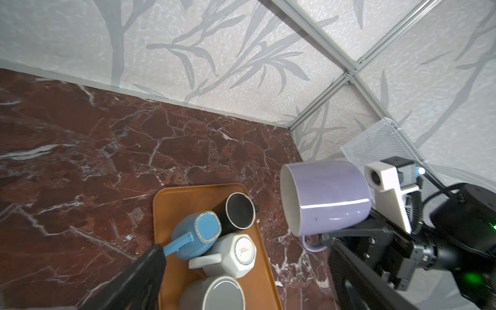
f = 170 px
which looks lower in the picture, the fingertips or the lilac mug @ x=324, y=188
The fingertips
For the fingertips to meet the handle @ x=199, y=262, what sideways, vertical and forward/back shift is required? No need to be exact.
Left by 9 cm, then down by 23 cm, then forward by 15 cm
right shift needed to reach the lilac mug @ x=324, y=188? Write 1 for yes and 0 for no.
1
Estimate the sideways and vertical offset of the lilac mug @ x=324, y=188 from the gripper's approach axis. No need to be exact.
Right by 9 cm, then down by 4 cm
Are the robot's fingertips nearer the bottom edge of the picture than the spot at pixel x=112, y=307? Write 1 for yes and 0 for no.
0
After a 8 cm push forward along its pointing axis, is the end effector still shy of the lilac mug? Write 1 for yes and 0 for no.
1
